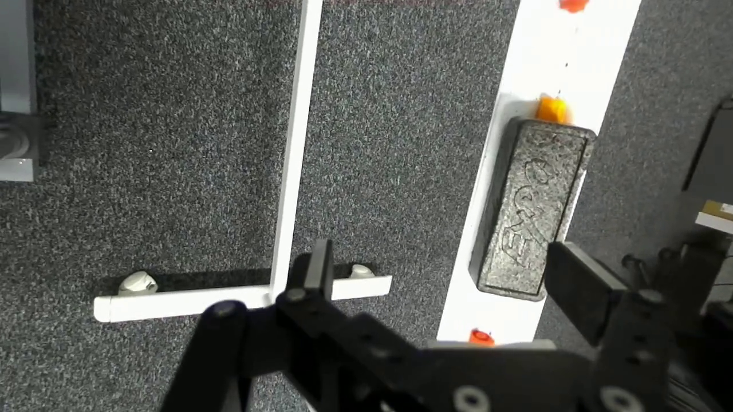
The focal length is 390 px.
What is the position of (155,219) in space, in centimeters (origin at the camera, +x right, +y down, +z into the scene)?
(-48.1, 3.3, 92.0)

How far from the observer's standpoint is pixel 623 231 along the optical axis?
1.870 metres

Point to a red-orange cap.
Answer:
(480, 337)

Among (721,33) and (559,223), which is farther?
(721,33)

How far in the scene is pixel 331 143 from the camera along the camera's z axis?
41.95 inches

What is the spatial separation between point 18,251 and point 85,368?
0.330 metres

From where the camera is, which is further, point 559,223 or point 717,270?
point 717,270

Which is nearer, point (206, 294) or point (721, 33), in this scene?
point (206, 294)

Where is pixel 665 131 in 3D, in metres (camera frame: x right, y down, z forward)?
(1.377, -0.336, 1.774)

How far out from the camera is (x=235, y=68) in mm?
901

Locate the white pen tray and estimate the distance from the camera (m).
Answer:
[497,320], 0.329 m

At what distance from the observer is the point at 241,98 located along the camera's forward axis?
926mm

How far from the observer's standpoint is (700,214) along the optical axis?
7.000ft

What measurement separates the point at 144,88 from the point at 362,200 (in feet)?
2.023

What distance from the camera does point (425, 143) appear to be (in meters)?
1.206

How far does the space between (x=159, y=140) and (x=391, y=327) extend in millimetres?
944

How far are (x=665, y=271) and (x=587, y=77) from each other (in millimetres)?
2356

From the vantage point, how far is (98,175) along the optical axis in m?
0.842

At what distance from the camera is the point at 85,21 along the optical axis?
2.484 feet
